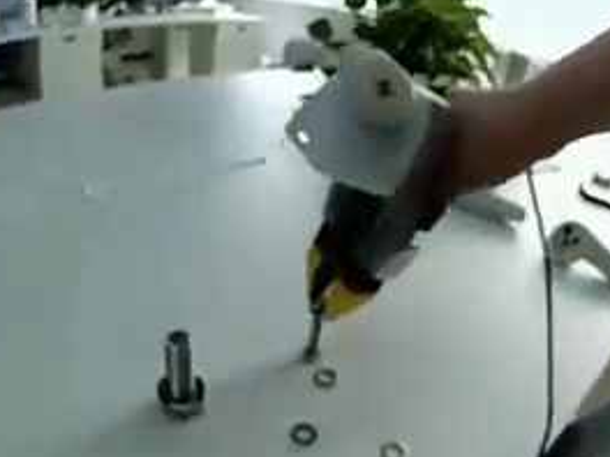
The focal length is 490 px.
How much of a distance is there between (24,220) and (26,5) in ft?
9.64

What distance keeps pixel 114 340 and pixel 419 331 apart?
0.27 metres

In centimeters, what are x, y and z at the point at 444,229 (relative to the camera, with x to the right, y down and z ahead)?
(18.6, -0.2, 63.7)

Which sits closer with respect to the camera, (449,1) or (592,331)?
(592,331)

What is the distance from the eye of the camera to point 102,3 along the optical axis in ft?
9.88

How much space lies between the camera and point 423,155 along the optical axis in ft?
0.88

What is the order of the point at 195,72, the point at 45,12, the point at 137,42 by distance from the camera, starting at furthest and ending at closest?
1. the point at 137,42
2. the point at 195,72
3. the point at 45,12

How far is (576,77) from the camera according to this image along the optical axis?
0.24 m

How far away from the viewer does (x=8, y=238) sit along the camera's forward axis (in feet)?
1.61

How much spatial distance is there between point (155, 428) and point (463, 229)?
485 millimetres

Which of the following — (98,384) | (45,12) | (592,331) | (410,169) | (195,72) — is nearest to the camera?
(410,169)

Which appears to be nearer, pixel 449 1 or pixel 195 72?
pixel 449 1

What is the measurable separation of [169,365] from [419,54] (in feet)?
2.76

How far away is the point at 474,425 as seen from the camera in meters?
0.35

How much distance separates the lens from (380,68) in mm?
229

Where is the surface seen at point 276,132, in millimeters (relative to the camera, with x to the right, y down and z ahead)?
(-51, -179, 899)

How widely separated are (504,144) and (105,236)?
0.42m

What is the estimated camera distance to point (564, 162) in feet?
3.58

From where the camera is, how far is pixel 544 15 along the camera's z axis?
2271 millimetres

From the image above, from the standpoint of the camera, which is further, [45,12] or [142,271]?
[45,12]

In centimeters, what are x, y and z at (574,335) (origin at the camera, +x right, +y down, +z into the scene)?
(29.6, 10.6, 46.8)

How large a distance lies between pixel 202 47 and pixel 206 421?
3.52m

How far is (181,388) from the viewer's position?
1.017ft
